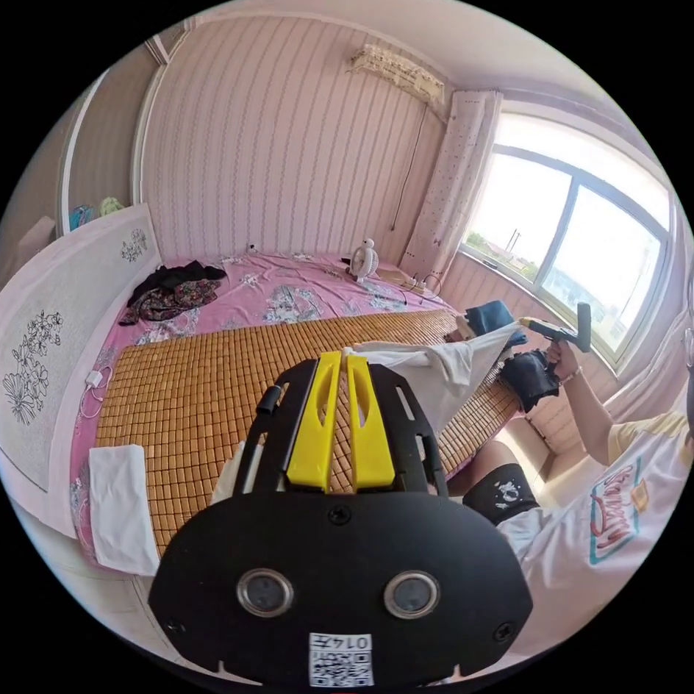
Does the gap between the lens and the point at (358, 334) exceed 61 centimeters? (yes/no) Yes
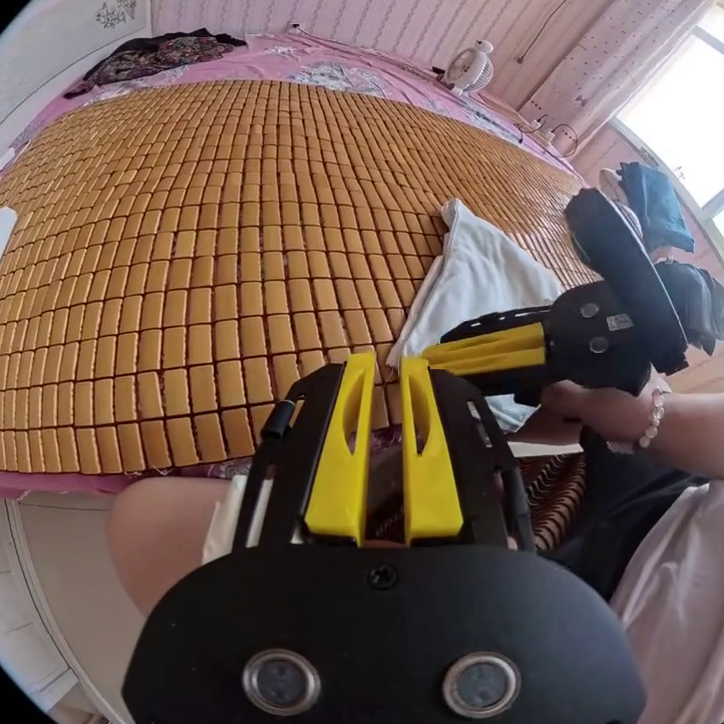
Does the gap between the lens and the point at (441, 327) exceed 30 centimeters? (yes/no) Yes
